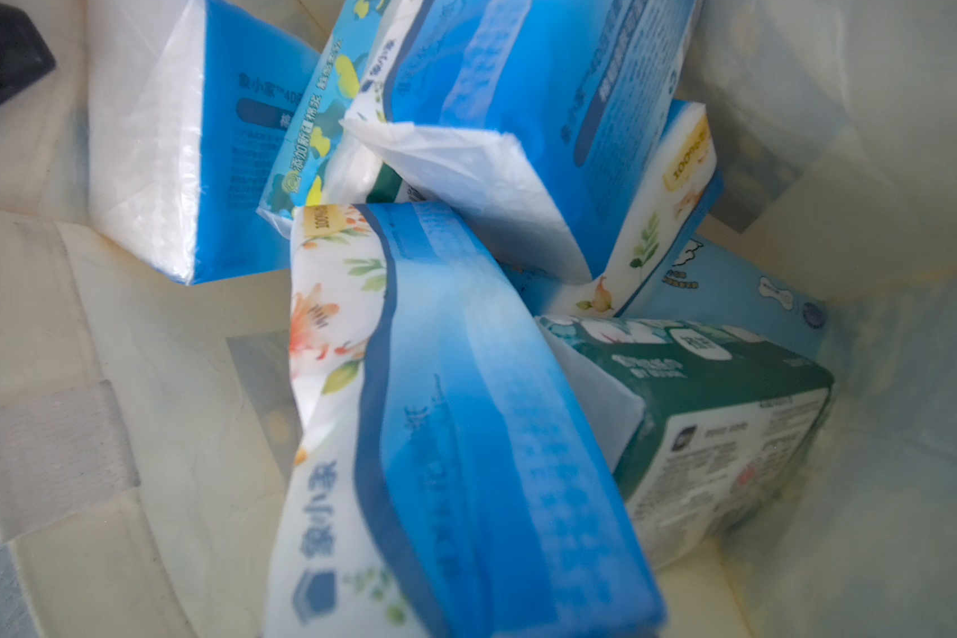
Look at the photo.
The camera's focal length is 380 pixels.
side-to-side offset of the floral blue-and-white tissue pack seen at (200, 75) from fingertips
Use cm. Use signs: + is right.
-9.0
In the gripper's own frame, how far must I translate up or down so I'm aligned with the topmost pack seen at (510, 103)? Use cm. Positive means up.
8.7
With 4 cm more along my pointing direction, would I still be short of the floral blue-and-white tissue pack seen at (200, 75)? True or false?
True
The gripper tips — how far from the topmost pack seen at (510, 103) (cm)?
9.4
